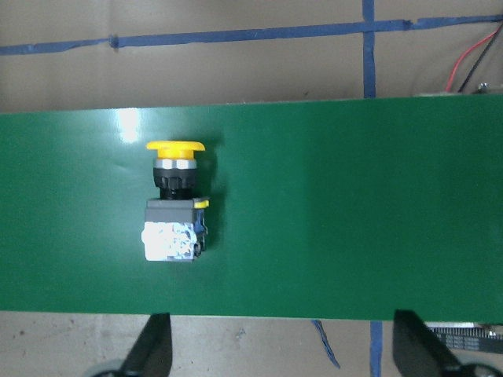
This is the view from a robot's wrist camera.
Work out how far the gripper fingertips are from the yellow-capped button seen at <174, 149>. (Unit: cm) No need to be exact.
The gap is 14 cm.

